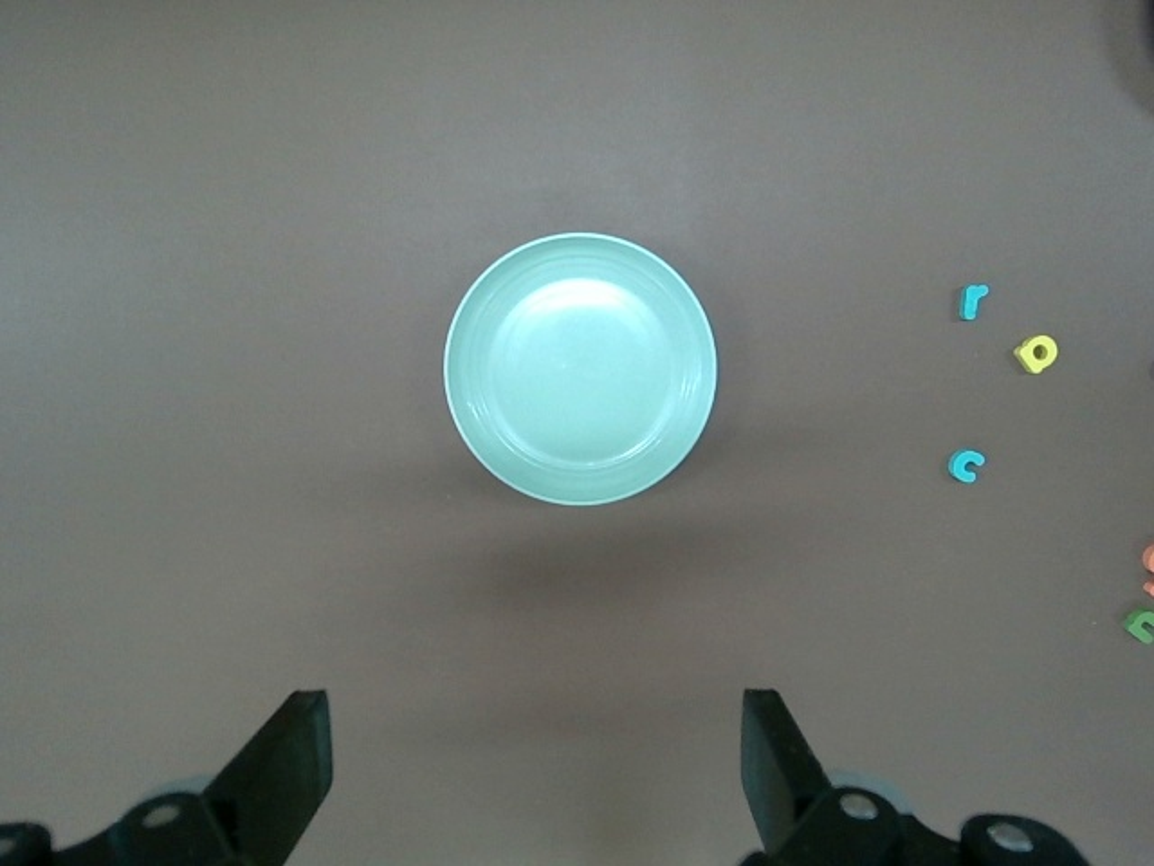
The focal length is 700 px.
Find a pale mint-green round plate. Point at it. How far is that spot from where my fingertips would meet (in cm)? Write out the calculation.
Where the fingertips would meet: pixel (538, 705), depth: about 16.4 cm
Pale mint-green round plate: pixel (579, 350), depth: about 52.0 cm
Ahead = object depth - fingertip depth = 52.0 - 16.4 = 35.6 cm
Right of the fingertips: about 0.8 cm
Down from the fingertips: about -12.9 cm
Straight-line distance = sqrt(ahead^2 + right^2 + down^2) = sqrt(35.6^2 + 0.8^2 + (-12.9)^2) = 37.9 cm
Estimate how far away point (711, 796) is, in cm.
59.3
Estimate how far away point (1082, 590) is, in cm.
55.6
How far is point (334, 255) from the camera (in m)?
0.516
